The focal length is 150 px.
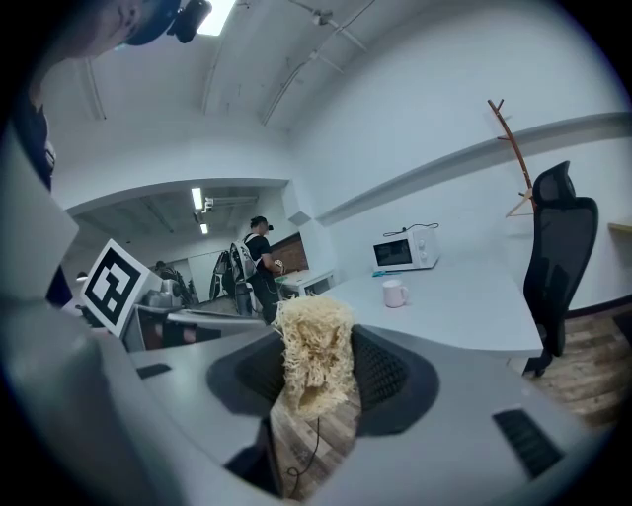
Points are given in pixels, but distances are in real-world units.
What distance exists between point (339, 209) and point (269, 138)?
5.003 feet

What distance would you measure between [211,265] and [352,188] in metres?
5.616

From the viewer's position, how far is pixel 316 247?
2.035 meters

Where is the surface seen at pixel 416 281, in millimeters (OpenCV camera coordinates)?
(497, 156, 691)

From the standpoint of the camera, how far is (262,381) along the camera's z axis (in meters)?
0.066

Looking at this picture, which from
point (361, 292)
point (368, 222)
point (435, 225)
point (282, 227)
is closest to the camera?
point (361, 292)

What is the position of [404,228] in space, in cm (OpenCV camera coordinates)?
(65.5, -17.6, 107.2)

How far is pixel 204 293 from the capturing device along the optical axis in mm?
4485

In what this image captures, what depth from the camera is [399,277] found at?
0.840m

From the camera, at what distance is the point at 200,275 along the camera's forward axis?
14.827 ft

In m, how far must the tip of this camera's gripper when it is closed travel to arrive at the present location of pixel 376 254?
1.030

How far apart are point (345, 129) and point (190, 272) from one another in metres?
6.196

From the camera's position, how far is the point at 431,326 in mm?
336

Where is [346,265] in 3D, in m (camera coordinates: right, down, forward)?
(0.333, 0.187, 1.933)

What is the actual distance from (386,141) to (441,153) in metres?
0.491

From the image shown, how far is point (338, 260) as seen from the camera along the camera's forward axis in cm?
203.0

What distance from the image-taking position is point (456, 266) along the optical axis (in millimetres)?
670

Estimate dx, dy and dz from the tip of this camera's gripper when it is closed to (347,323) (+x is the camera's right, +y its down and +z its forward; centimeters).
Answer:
(2.6, -0.1, -0.7)

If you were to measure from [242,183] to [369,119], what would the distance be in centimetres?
164.6

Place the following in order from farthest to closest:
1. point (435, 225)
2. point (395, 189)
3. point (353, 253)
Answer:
1. point (353, 253)
2. point (395, 189)
3. point (435, 225)

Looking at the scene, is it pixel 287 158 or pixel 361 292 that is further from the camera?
pixel 287 158

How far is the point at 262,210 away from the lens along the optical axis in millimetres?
3484

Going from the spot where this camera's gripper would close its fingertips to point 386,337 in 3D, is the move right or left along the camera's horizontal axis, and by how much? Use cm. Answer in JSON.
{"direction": "right", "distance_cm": 4.7}

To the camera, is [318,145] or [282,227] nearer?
[318,145]

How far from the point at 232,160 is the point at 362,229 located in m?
1.789

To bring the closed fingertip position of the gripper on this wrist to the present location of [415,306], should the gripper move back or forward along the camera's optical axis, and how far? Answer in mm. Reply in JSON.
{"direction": "forward", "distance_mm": 360}

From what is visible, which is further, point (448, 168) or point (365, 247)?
point (365, 247)
